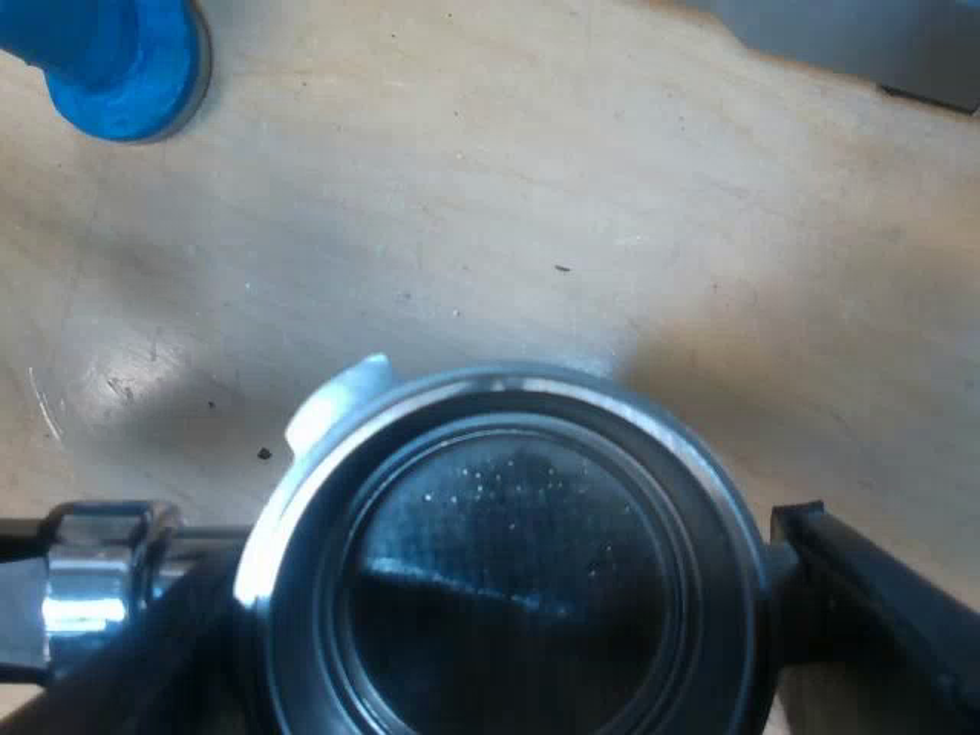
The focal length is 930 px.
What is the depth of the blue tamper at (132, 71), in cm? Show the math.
Real size ≈ 4.5 cm
Edges: (42, 71), (209, 71)
Size in the image = 209 - 42 = 167 px
Distance = focal length · real size / size in the image = 930 · 4.5 / 167 = 25.1 cm
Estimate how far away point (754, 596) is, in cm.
10.5
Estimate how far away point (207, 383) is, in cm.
28.6
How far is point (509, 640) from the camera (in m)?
0.116
